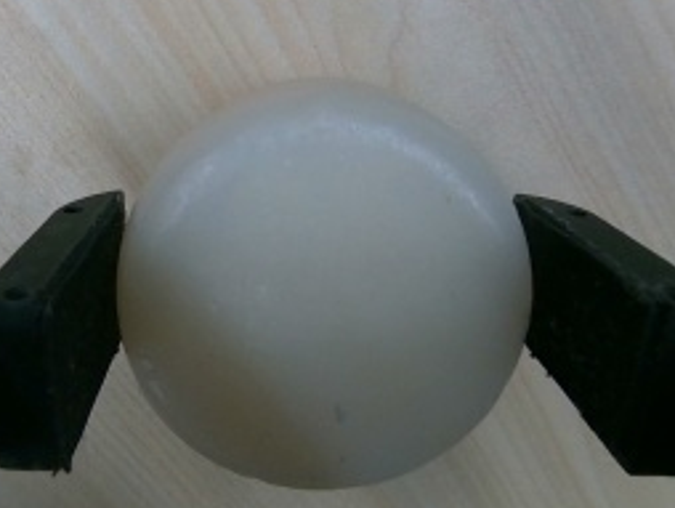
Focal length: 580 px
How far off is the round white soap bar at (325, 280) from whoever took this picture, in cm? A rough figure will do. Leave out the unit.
8

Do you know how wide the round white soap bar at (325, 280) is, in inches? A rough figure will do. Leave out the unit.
2

